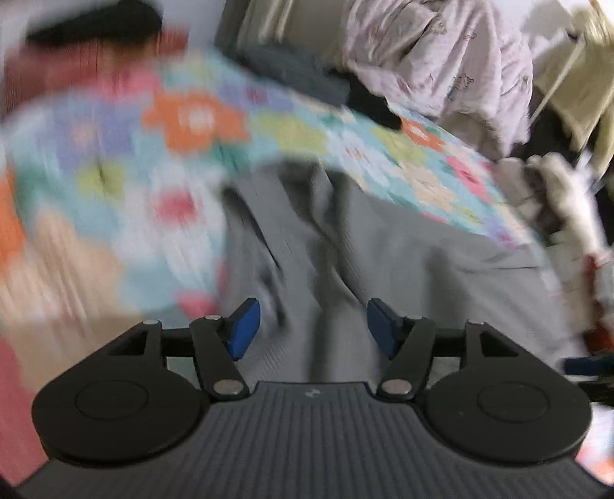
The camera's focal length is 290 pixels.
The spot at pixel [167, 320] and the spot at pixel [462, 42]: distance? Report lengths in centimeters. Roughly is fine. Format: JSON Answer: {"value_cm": 116}
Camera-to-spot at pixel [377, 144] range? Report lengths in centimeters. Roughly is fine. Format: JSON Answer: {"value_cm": 59}
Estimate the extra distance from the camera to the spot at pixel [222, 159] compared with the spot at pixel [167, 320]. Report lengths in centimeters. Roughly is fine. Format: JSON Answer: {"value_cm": 18}
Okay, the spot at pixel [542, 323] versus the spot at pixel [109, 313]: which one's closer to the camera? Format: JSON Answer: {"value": "spot at pixel [109, 313]"}
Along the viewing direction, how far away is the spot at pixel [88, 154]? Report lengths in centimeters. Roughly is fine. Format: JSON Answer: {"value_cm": 30}
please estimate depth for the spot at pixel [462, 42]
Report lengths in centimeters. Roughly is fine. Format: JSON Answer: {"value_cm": 75}
